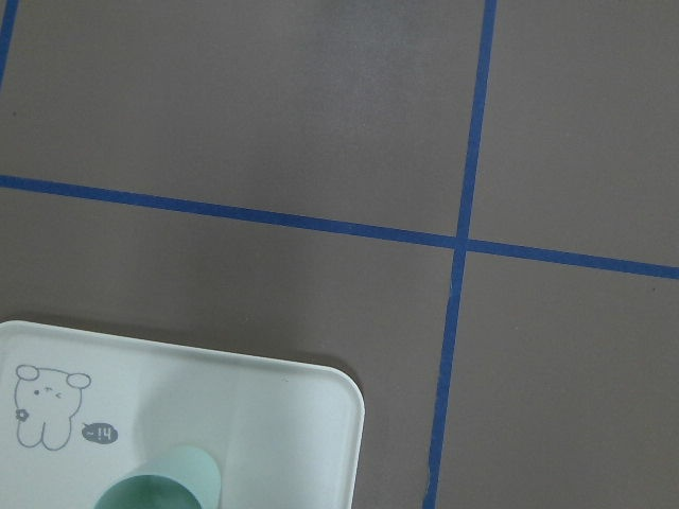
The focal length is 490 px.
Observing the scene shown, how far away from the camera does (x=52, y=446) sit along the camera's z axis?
38.8 centimetres

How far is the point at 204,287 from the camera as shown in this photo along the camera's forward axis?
400mm

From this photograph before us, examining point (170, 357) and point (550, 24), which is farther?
point (550, 24)

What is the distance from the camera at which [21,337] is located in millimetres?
391

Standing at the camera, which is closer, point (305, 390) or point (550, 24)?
point (305, 390)

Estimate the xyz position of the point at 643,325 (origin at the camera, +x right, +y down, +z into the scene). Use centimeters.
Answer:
(25.2, 6.0, 40.5)

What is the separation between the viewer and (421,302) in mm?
403

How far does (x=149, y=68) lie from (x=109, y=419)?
289 mm

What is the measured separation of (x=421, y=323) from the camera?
1.317ft

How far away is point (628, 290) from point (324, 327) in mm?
255

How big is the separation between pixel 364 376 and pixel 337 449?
60 millimetres

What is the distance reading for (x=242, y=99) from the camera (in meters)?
0.409

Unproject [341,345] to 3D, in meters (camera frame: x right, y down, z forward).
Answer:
(0.001, 0.075, 0.399)

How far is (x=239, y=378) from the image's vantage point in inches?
15.46

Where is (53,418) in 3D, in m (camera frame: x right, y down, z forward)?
(-0.228, 0.132, 0.389)

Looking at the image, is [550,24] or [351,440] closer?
[351,440]

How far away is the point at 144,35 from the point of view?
411 millimetres

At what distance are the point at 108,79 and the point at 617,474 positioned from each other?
20.95 inches

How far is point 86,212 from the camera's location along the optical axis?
15.80 inches

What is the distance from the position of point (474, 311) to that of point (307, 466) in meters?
0.184

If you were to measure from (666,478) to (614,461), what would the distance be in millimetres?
46
